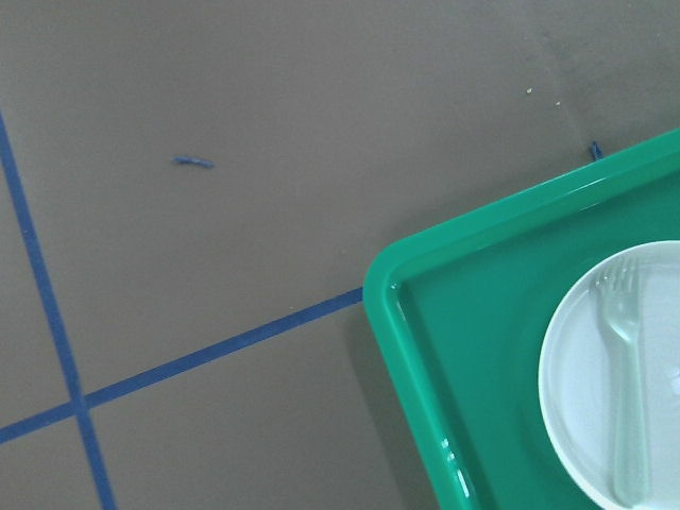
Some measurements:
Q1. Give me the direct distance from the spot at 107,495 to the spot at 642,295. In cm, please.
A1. 39 cm

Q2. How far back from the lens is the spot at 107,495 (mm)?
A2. 336 mm

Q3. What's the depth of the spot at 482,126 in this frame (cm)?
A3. 36 cm

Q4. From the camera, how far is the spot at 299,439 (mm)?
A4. 337 mm

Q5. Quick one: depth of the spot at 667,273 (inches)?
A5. 13 in

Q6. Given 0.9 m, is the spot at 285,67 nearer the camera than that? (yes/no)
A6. yes

